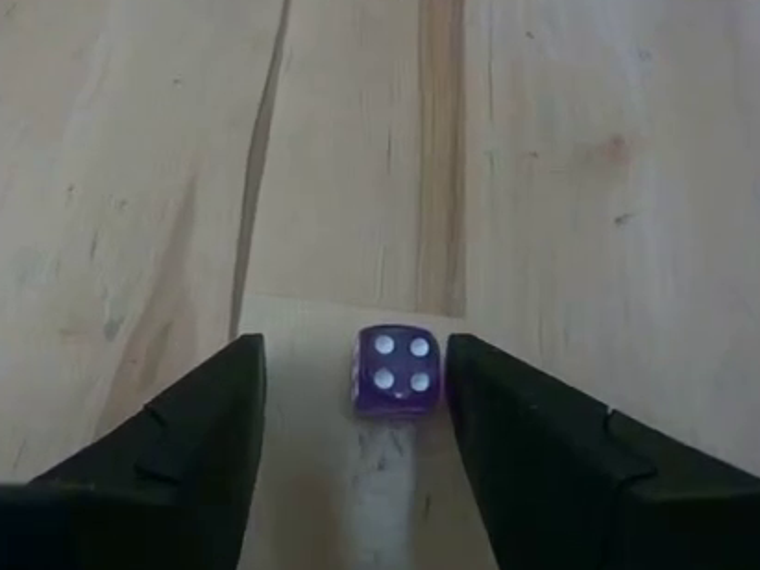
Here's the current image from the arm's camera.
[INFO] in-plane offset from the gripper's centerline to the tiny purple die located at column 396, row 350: right by 0.6 cm, up by 0.3 cm
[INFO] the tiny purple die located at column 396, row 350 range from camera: 10.5 cm
